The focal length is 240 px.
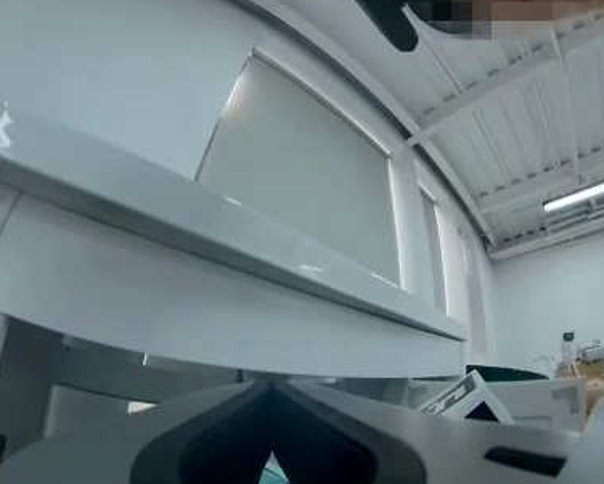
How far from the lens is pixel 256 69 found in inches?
55.77

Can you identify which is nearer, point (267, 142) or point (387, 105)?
point (267, 142)

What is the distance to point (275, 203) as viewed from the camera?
1153 millimetres

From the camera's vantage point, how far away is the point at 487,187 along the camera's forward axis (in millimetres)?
2791

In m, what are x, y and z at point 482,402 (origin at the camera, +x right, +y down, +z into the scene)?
(0.101, 0.084, 0.101)

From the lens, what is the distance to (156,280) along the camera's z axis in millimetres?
169

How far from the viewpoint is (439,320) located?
0.47 meters

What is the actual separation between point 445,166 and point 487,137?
21.87 inches

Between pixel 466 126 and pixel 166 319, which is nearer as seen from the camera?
pixel 166 319

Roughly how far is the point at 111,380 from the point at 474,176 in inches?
141.69

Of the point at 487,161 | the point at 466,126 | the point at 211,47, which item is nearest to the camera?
the point at 211,47

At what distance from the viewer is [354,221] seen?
1537 millimetres

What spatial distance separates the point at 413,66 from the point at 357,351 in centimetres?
230.6

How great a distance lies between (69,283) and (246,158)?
43.03 inches

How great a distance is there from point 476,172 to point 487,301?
1.66m

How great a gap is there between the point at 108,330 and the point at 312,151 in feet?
4.94

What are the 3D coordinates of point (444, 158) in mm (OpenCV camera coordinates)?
(1478, -876, 2319)

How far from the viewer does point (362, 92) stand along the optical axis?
1935 millimetres

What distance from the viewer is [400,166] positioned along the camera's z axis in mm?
2141

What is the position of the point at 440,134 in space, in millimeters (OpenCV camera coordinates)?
(1424, -1106, 2248)

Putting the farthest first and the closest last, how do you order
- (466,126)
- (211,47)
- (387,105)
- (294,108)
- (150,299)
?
(466,126), (387,105), (294,108), (211,47), (150,299)

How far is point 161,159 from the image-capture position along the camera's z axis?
2.221ft

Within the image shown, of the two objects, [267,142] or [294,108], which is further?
[294,108]
